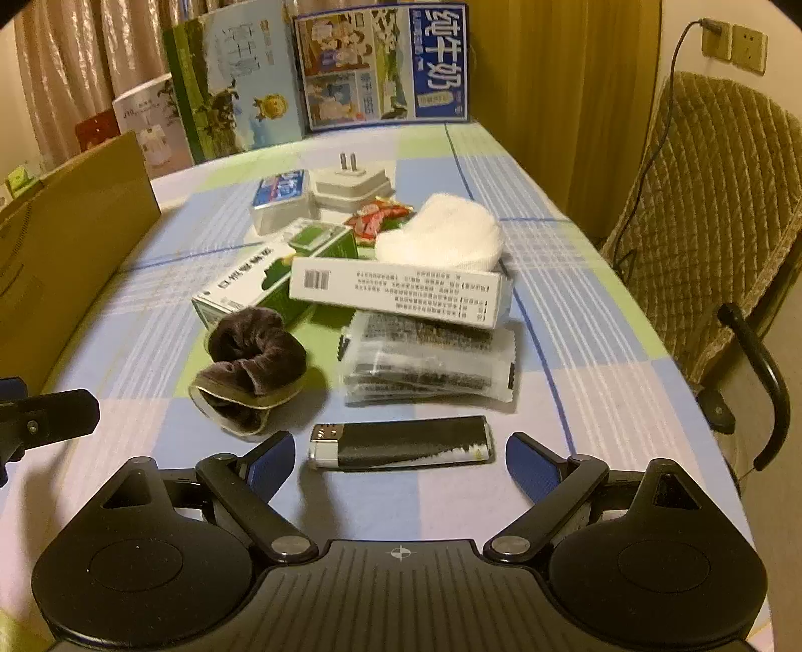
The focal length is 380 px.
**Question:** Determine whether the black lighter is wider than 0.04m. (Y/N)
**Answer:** N

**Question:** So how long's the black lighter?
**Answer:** approx. 0.084m

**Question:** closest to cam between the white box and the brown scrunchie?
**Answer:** the brown scrunchie

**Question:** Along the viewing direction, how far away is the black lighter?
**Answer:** approx. 0.164m

